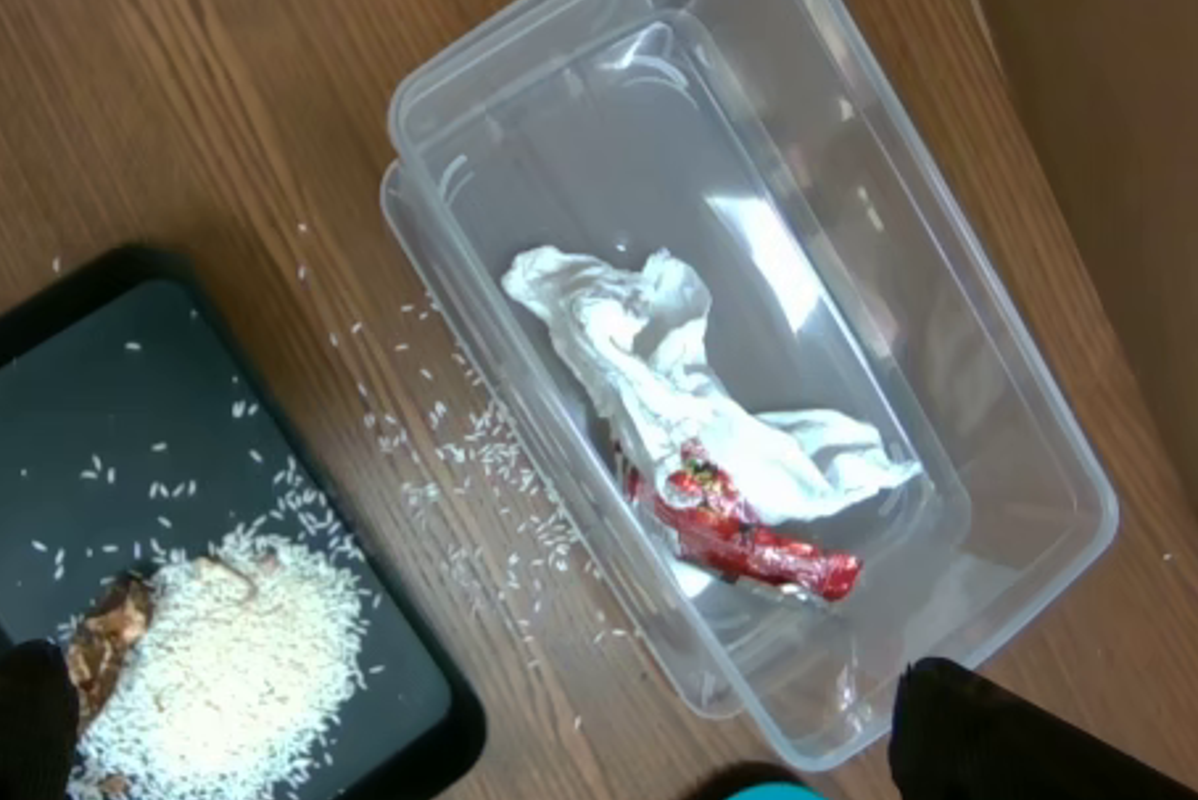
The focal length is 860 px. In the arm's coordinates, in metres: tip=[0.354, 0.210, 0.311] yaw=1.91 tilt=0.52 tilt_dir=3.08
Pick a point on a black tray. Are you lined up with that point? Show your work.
Black tray: pixel (101, 373)
Where the gripper would land: (341, 471)
Offset right in the image ≈ -0.107 m
Offset up in the image ≈ 0.044 m
Image right, in the arm's axes = (cos(yaw), sin(yaw)) = (cos(1.91), sin(1.91)) = (-0.333, 0.943)
Image up, in the arm's axes = (-sin(yaw), cos(yaw)) = (-0.943, -0.333)
Move = offset right * image right + offset up * image up = -0.107 * (-0.333, 0.943) + 0.044 * (-0.943, -0.333) = (-0.006, -0.116) m
Goal = tip + move = (0.354, 0.210) + (-0.006, -0.116) = (0.348, 0.094) m
Distance to move = sqrt((-0.006)^2 + (-0.116)^2) = 0.116 m
Lined up (within 0.02 m)? 0.116 >= 0.02, so no
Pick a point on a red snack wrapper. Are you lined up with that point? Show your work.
Red snack wrapper: pixel (729, 542)
Where the gripper would land: (341, 471)
Offset right in the image ≈ 0.177 m
Offset up in the image ≈ -0.032 m
Image right, in the arm's axes = (cos(yaw), sin(yaw)) = (cos(1.91), sin(1.91)) = (-0.333, 0.943)
Image up, in the arm's axes = (-sin(yaw), cos(yaw)) = (-0.943, -0.333)
Move = offset right * image right + offset up * image up = 0.177 * (-0.333, 0.943) + (-0.032) * (-0.943, -0.333) = (-0.029, 0.178) m
Goal = tip + move = (0.354, 0.210) + (-0.029, 0.178) = (0.325, 0.388) m
Distance to move = sqrt((-0.029)^2 + 0.178^2) = 0.180 m
Lined up (within 0.02 m)? 0.180 >= 0.02, so no
